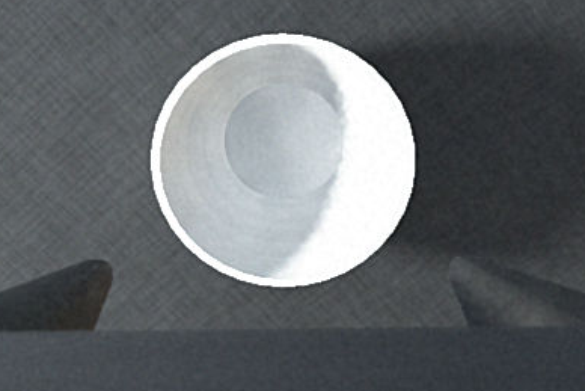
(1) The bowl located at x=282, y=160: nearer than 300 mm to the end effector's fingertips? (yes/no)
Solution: yes
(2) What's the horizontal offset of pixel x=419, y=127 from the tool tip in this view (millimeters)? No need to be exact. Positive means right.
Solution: 62
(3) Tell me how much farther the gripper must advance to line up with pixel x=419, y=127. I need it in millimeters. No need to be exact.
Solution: 127
